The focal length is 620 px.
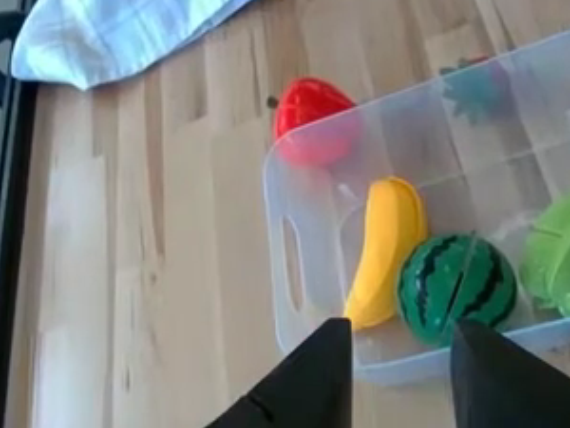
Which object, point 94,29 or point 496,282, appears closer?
point 496,282

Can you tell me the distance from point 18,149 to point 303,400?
0.57 meters

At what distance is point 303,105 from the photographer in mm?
401

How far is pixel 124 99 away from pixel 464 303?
1.231 ft

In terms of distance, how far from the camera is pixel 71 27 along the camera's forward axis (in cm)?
59.5

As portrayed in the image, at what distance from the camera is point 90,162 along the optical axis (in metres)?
0.55

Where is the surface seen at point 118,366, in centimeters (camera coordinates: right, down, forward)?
(-11.4, 10.6, 43.8)

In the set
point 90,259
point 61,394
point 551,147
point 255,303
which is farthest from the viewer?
point 90,259

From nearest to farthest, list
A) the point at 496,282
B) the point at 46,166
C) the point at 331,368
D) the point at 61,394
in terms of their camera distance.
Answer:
the point at 331,368 < the point at 496,282 < the point at 61,394 < the point at 46,166

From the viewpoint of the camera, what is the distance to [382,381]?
0.34m

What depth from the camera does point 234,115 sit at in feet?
1.62

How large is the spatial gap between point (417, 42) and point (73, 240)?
0.31 m

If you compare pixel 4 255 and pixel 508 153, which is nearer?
pixel 508 153

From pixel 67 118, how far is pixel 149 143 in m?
0.11

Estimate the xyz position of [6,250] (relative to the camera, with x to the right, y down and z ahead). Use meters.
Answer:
(-0.225, 0.030, 0.529)

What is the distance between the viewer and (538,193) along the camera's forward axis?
1.156 feet

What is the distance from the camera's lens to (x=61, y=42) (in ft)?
1.93

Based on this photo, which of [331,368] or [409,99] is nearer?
[331,368]

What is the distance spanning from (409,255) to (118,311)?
0.23m

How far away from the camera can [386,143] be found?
0.41 meters

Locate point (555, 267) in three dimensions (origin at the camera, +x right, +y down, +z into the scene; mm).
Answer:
(132, 26, 286)

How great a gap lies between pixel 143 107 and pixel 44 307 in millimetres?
183

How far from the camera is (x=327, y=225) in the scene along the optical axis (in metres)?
0.41
